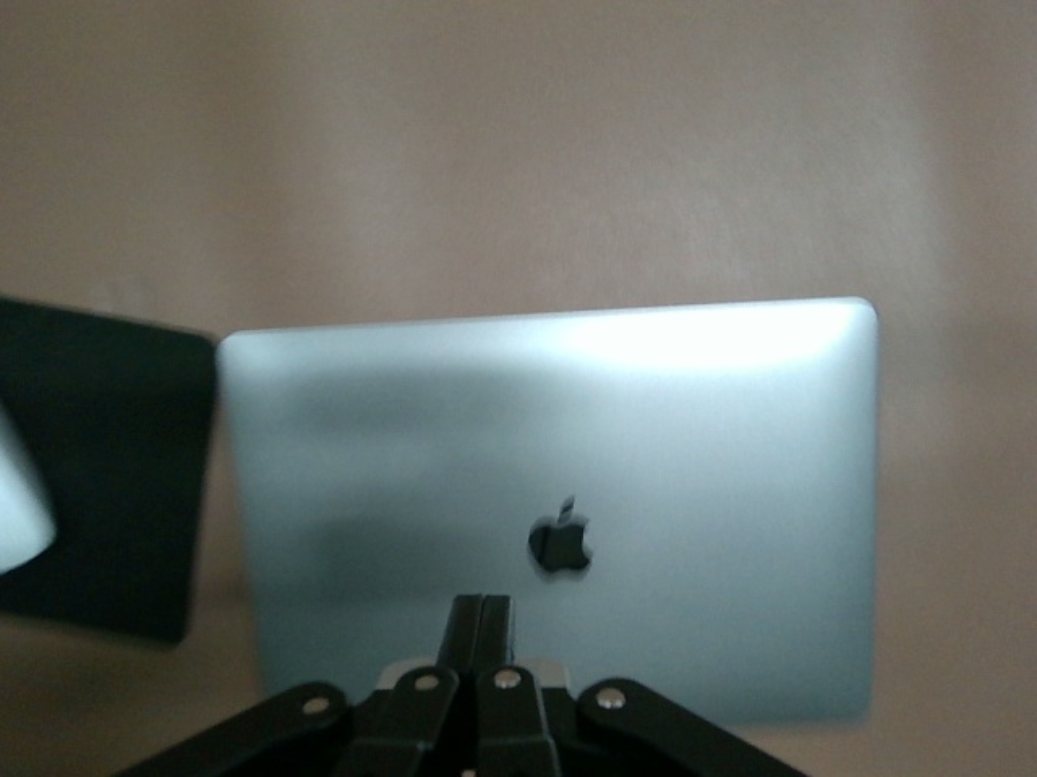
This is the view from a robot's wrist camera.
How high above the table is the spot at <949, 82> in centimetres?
0.0
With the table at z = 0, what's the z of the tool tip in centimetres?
14.2
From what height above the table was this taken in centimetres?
29.8
